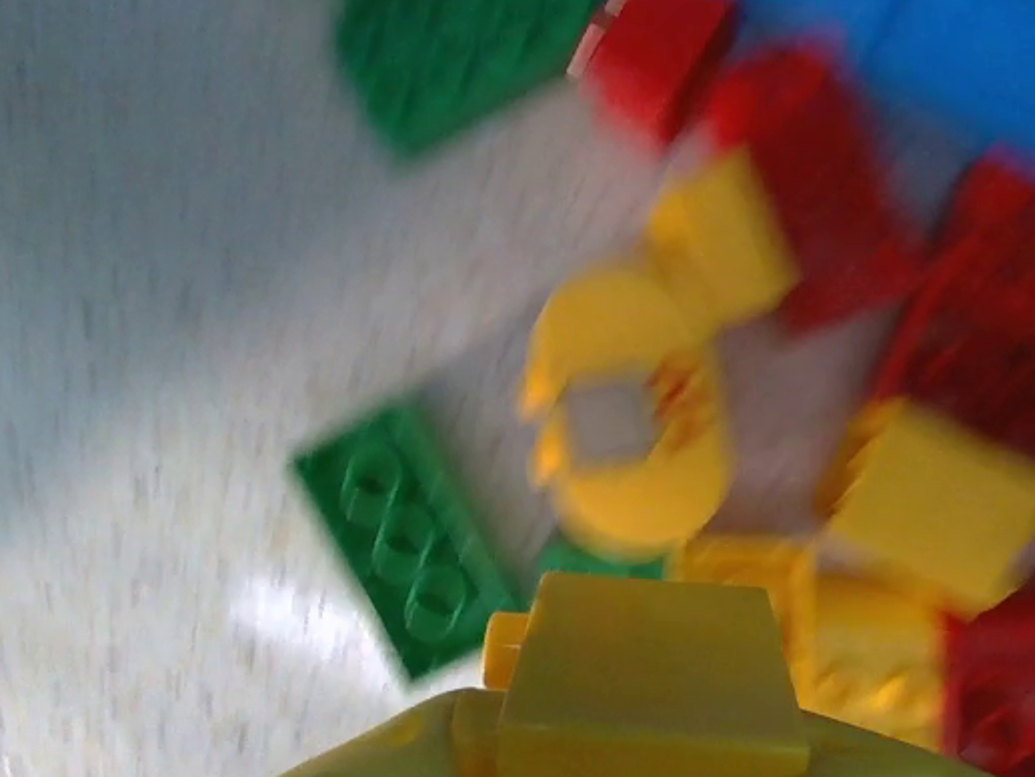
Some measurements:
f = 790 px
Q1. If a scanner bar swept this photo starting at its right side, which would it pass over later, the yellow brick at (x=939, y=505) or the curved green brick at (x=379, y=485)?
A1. the curved green brick

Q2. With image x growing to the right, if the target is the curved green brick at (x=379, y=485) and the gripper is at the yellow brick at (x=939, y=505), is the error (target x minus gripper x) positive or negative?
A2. negative

